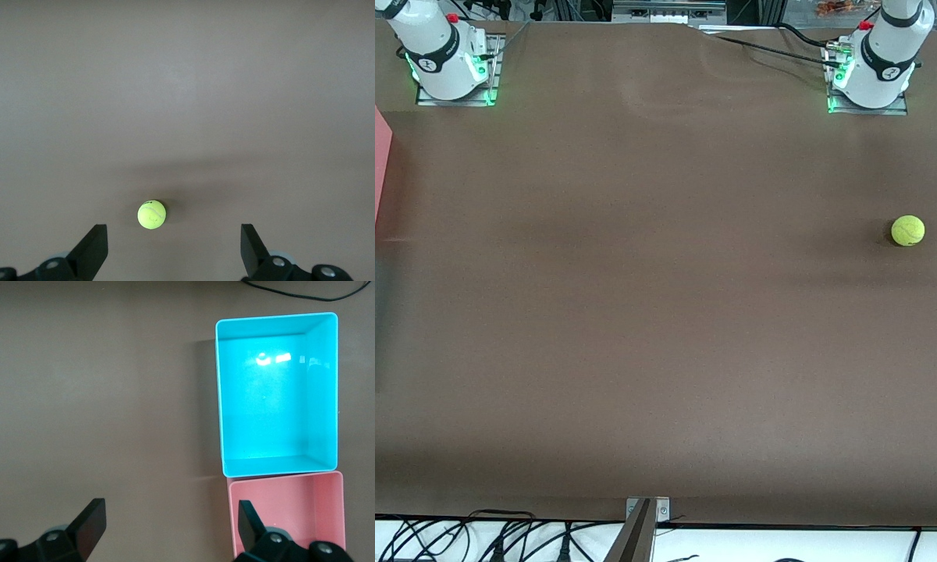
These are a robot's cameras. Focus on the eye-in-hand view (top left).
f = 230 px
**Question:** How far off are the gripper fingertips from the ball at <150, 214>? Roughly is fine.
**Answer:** That's about 42 centimeters.

